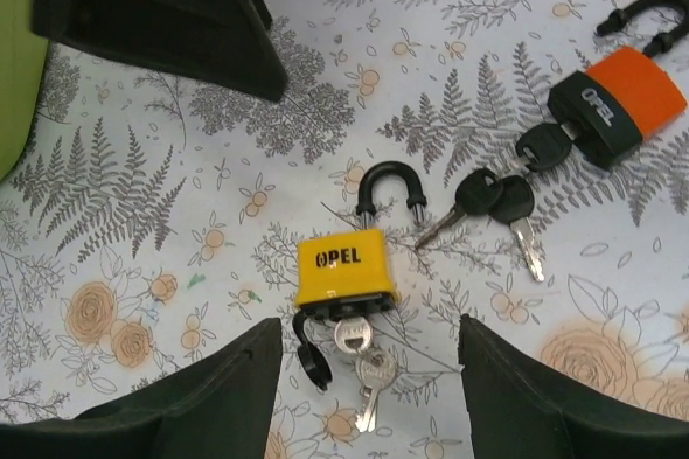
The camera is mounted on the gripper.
the black-coated shackle at (681, 1) distance (gripper tips): 0.221 m
Euclidean distance to the padlock at (619, 103) from fingertips: 0.152 m
